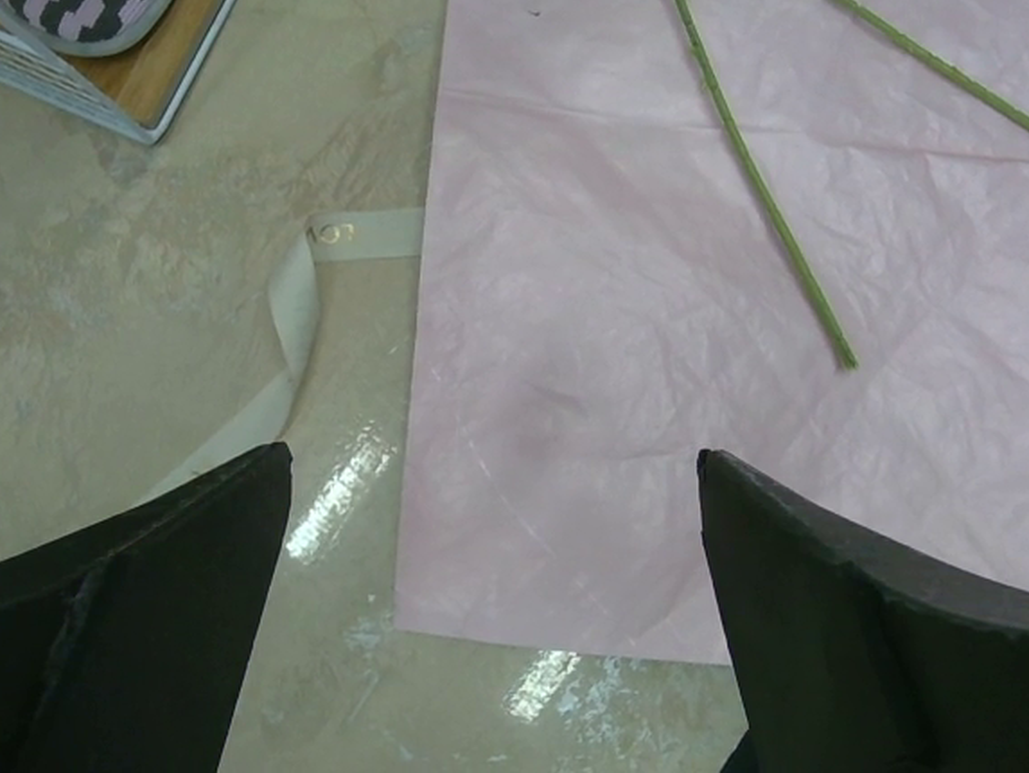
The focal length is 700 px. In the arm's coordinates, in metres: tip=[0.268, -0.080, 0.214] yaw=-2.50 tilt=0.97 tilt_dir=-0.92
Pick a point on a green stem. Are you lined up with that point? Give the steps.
Green stem: pixel (816, 295)
Spot straight below the gripper: (511, 450)
Gap right in the picture ≈ 0.156 m
Gap up in the picture ≈ 0.080 m
Picture right, in the arm's axes = (cos(yaw), sin(yaw)) = (cos(-2.50), sin(-2.50)) = (-0.801, -0.598)
Picture up, in the arm's axes = (-sin(yaw), cos(yaw)) = (0.598, -0.801)
Move = gap right × picture right + gap up × picture up = 0.156 × (-0.801, -0.598) + 0.080 × (0.598, -0.801) = (-0.077, -0.157) m
Target = tip + move = (0.268, -0.080) + (-0.077, -0.157) = (0.191, -0.237) m
Length of the move = √((-0.077)² + (-0.157)²) = 0.175 m
Lined up (within 0.02 m)? 0.175 ≥ 0.02, so no
